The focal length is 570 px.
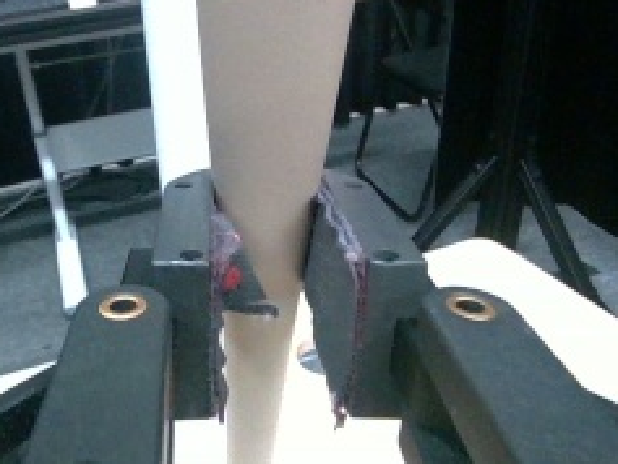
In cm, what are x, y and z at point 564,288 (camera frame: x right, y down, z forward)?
(23.6, 5.2, 58.5)

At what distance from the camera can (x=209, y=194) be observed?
95mm

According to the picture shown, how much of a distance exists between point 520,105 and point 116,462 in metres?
1.494

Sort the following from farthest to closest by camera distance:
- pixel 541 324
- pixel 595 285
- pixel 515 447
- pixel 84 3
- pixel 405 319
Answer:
1. pixel 595 285
2. pixel 84 3
3. pixel 541 324
4. pixel 405 319
5. pixel 515 447

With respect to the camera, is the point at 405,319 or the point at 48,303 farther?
the point at 48,303

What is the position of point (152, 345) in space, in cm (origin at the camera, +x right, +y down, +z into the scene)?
(-1.8, 1.3, 6.3)

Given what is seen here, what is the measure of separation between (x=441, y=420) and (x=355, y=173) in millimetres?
2076

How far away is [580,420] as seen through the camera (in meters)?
0.061

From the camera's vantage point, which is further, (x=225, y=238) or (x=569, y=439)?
(x=225, y=238)

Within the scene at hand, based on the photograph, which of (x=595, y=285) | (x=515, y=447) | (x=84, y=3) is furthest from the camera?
(x=595, y=285)

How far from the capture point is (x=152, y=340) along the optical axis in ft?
0.211

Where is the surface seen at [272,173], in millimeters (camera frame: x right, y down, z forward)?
(-6, -10, 91)

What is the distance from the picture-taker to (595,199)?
5.078ft

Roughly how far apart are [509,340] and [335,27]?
4.6 cm

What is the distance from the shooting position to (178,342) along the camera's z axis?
78mm

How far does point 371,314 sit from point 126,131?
1631 millimetres

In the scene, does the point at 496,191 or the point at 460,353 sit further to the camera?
the point at 496,191

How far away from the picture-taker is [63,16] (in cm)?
90.7

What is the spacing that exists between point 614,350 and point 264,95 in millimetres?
518

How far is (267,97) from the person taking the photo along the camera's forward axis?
3.29 inches

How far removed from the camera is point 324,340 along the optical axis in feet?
0.315

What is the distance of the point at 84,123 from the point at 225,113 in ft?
5.200

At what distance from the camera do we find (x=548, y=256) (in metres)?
1.717
